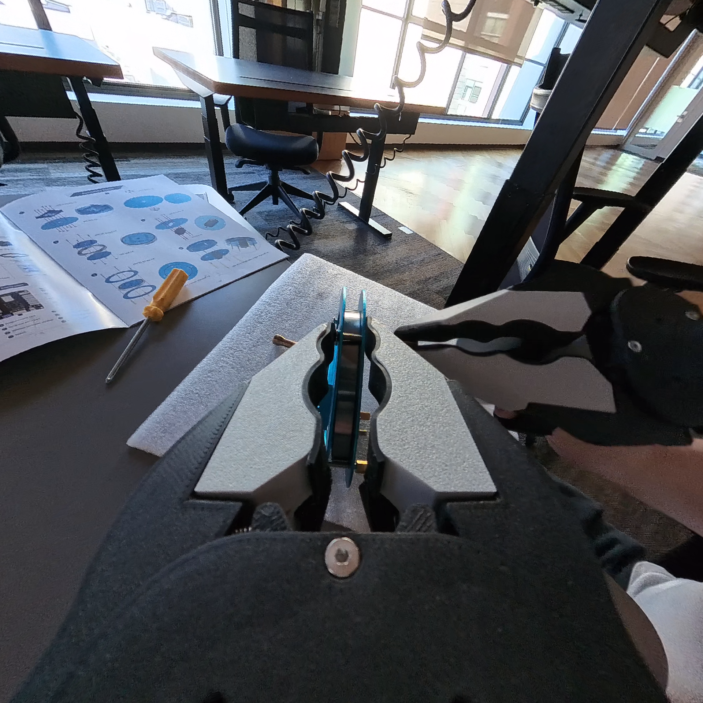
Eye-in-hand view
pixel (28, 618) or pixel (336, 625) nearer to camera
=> pixel (336, 625)
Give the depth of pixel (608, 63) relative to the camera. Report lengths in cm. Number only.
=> 36.4
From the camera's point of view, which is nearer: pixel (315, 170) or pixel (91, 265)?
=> pixel (91, 265)
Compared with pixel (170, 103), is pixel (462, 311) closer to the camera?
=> Yes
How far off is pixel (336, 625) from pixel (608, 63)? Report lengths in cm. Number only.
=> 60.0
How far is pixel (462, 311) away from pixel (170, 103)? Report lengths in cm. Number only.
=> 344.7
